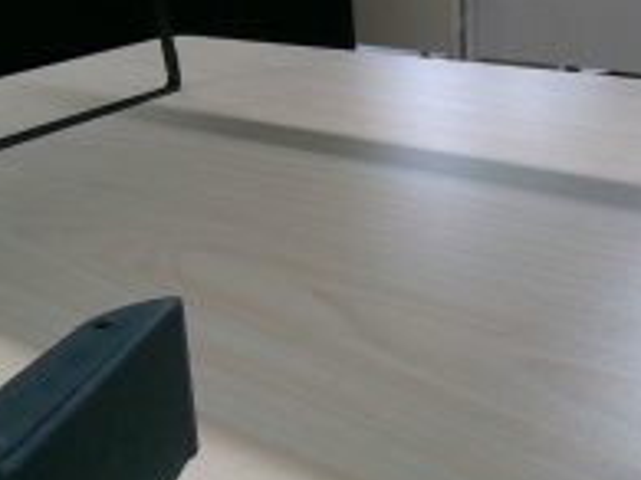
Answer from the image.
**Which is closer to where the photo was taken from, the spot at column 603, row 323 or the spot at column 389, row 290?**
The spot at column 603, row 323.

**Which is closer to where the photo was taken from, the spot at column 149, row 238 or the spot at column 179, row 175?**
The spot at column 149, row 238.

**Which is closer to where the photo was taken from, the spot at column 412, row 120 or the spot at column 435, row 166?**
The spot at column 435, row 166.

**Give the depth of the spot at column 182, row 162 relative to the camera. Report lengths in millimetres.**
366 millimeters.

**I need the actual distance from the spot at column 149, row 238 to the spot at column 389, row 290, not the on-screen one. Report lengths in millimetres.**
106 millimeters.

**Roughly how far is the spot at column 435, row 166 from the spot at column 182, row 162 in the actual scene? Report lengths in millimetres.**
124 millimeters.

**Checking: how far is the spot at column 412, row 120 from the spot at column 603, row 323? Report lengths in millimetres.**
215 millimeters.

